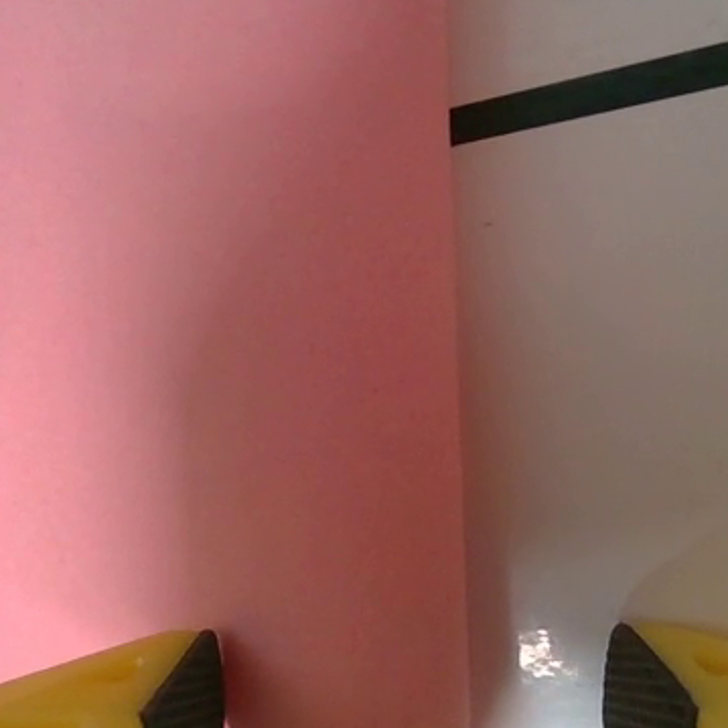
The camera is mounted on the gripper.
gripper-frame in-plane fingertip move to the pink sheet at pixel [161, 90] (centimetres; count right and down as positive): [-3, -6]
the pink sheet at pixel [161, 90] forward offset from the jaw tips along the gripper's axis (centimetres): 3
